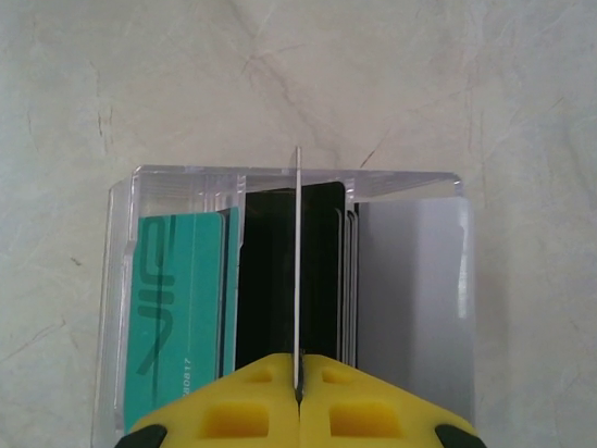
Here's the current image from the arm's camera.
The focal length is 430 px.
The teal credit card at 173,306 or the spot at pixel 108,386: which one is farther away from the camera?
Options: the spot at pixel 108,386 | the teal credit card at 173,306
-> the spot at pixel 108,386
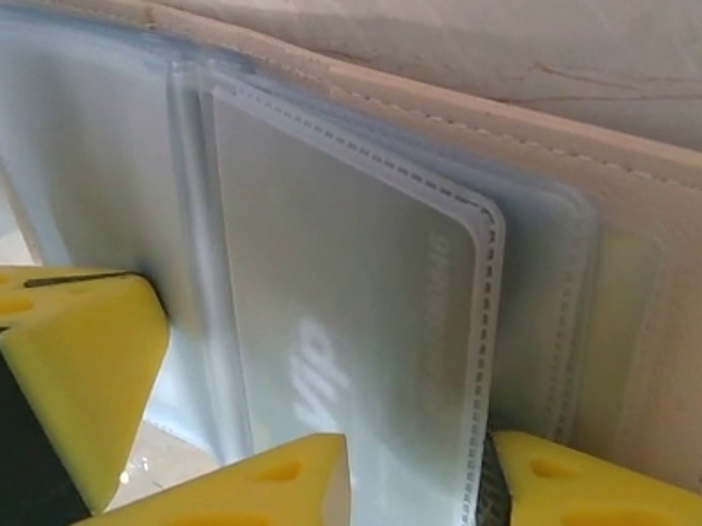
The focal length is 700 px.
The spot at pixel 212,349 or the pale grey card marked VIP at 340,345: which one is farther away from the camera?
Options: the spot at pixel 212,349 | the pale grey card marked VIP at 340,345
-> the spot at pixel 212,349
